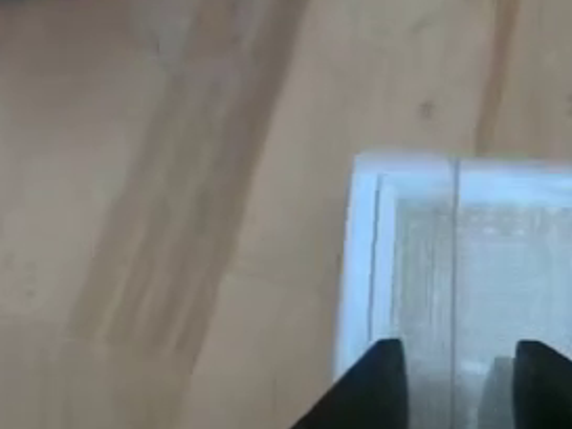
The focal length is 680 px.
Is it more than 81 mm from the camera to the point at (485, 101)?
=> Yes
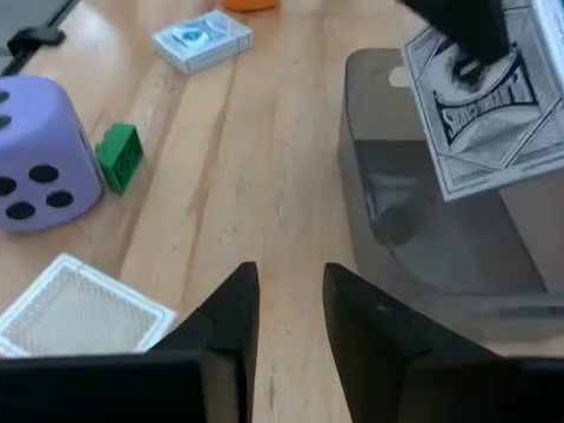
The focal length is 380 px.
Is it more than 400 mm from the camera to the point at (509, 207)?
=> No
